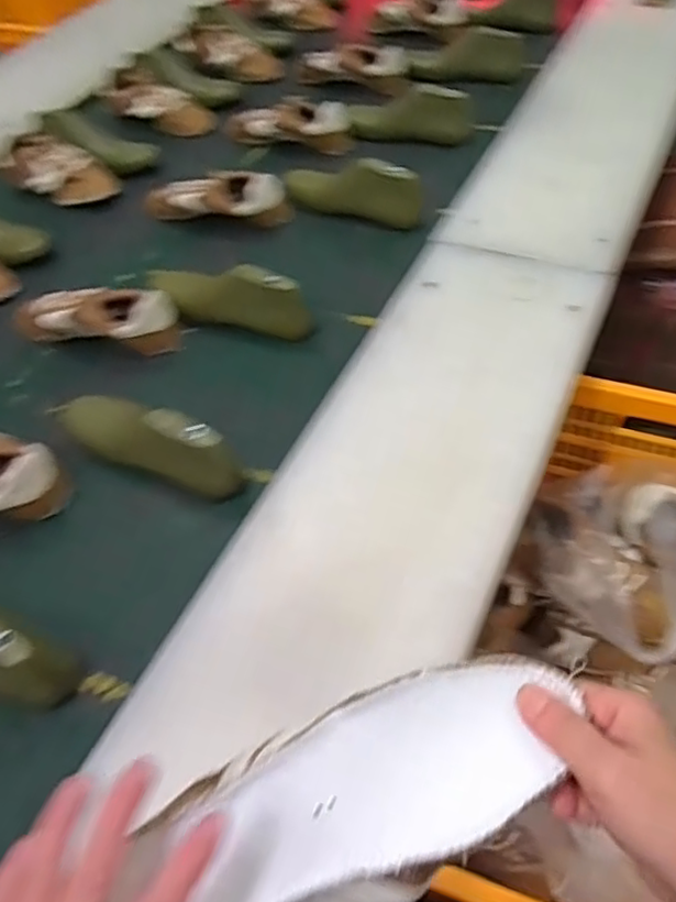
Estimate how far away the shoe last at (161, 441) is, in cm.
74.2
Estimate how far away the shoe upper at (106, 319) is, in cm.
91.4
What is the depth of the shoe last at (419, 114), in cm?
117.3
